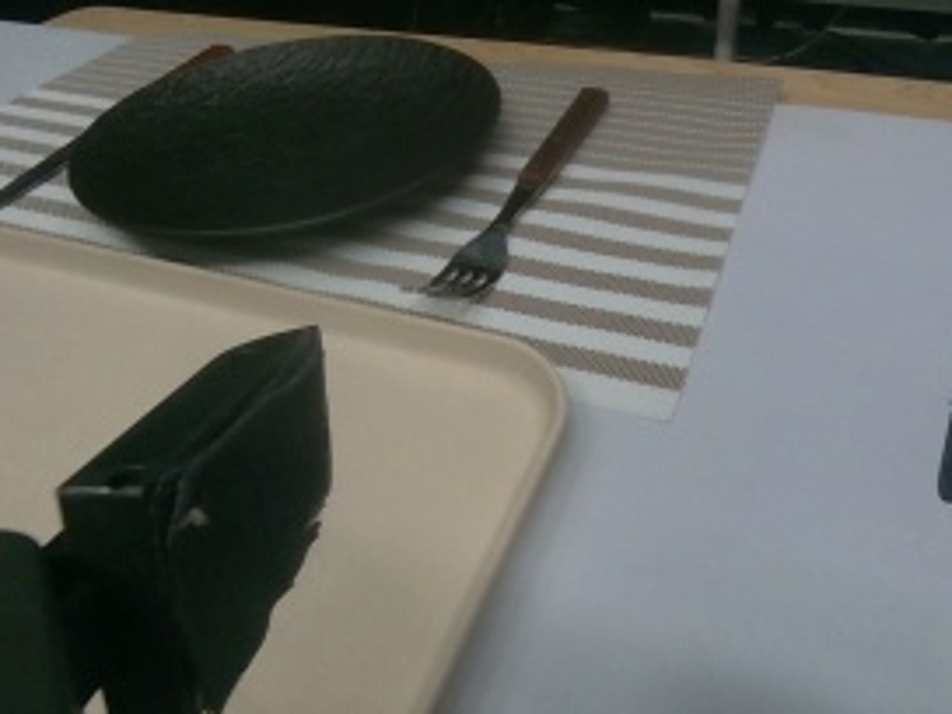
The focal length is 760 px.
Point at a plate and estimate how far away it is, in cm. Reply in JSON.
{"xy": [285, 127], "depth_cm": 40.4}
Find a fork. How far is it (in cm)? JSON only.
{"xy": [512, 197], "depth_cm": 34.6}
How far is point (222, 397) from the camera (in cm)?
7.4
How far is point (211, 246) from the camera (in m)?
0.334
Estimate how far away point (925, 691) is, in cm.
18.0
